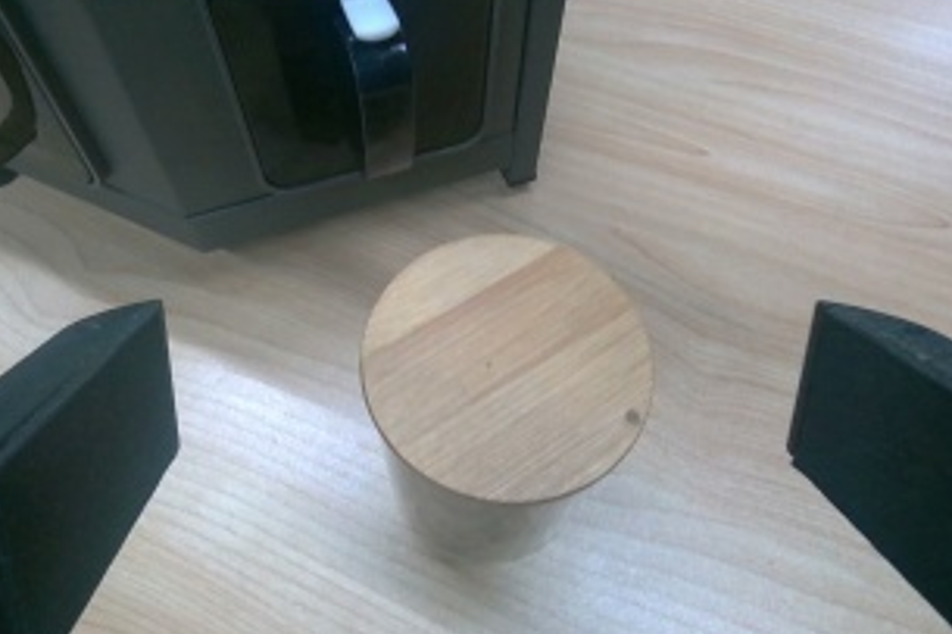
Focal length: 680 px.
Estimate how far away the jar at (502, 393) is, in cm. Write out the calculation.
True span ≈ 5.9 cm
Opposite edges: (380, 435), (646, 344)
Apparent span = √((646 - 380)² + (435 - 344)²) = 281 px
Distance = focal length · true span / apparent span = 680 · 5.9 / 281 = 14.3 cm
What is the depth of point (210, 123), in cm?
19.5
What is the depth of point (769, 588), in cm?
20.0
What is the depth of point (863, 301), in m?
0.250
